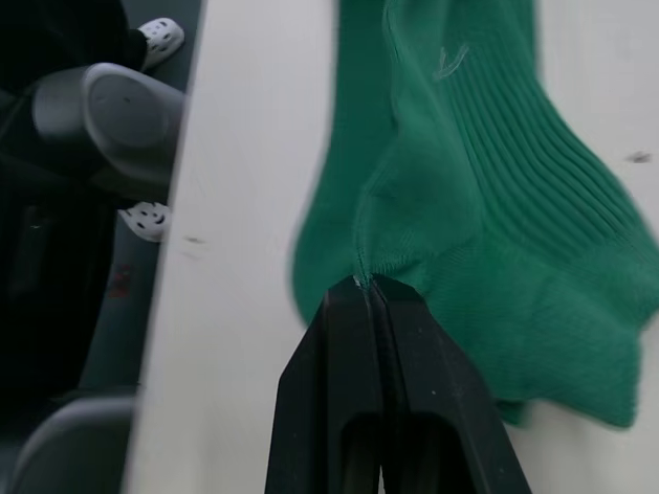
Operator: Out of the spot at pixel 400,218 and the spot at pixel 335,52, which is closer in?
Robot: the spot at pixel 400,218
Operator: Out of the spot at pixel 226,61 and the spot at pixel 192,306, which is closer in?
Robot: the spot at pixel 192,306
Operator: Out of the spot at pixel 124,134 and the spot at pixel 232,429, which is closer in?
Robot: the spot at pixel 232,429
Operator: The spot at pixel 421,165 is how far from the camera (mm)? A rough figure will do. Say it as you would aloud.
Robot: one hundred nineteen millimetres
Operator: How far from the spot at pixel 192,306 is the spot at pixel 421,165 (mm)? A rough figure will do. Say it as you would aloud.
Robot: eighty-eight millimetres
